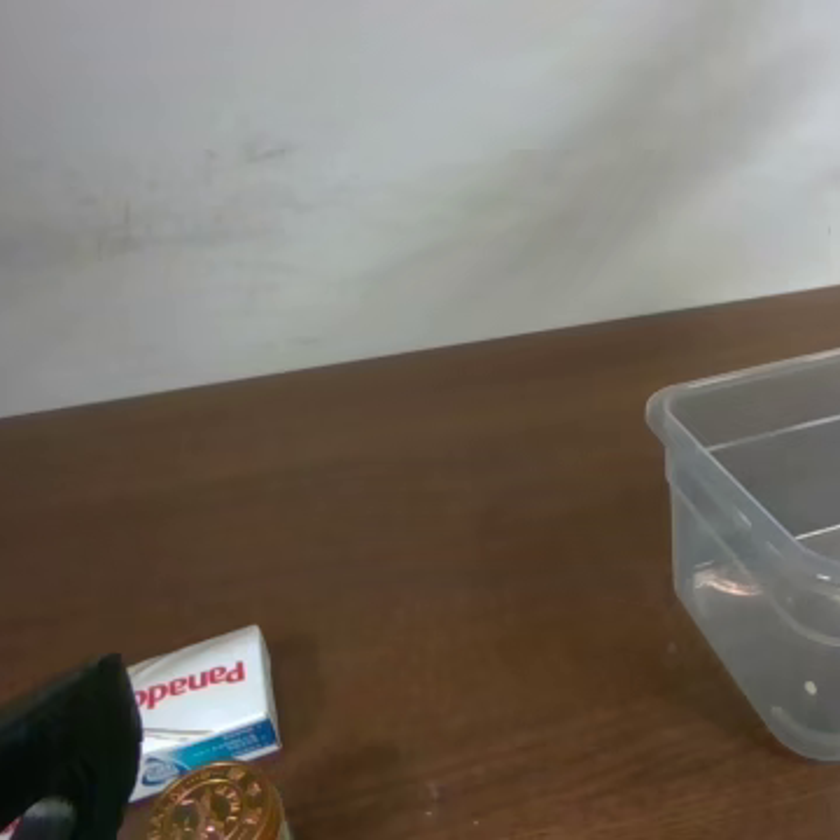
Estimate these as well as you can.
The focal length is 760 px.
The arm's lateral step to align the jaws with the small gold-lidded jar at column 220, row 803 is eighty-four millimetres to the left.
The forward offset of the small gold-lidded jar at column 220, row 803 from the gripper's fingertips along the gripper's pointing direction is seventy-eight millimetres.
The TCP, moving up or down in the tool frame to center on the small gold-lidded jar at column 220, row 803, needs to go one hundred twenty-six millimetres down.
